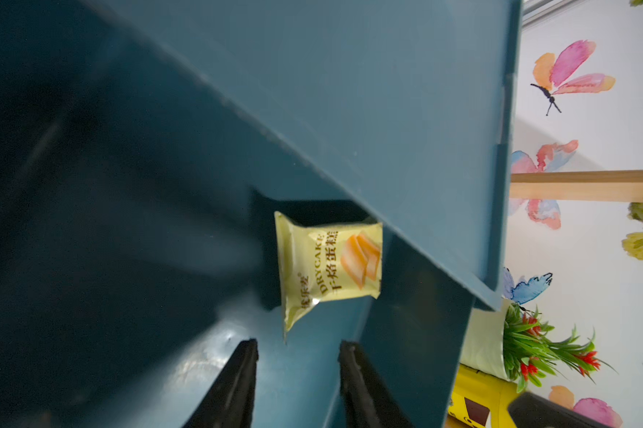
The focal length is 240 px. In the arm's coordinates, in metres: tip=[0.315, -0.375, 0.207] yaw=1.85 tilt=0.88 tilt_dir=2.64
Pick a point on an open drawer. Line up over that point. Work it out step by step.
Open drawer: at (126, 225)
Spot straight below the gripper: (261, 334)
Gap right in the picture: about -0.054 m
Gap up in the picture: about 0.046 m
Picture right, in the arm's axes = (cos(yaw), sin(yaw)) = (cos(1.85), sin(1.85)) = (-0.276, 0.961)
Picture up, in the arm's axes = (-sin(yaw), cos(yaw)) = (-0.961, -0.276)
Move = gap right * picture right + gap up * picture up = -0.054 * (-0.276, 0.961) + 0.046 * (-0.961, -0.276) = (-0.029, -0.065) m
New position = tip + move = (0.315, -0.375) + (-0.029, -0.065) = (0.286, -0.440) m
Distance to move = sqrt((-0.029)^2 + (-0.065)^2) = 0.071 m
Lined up before the move (within 0.02 m)? 0.071 >= 0.02, so no
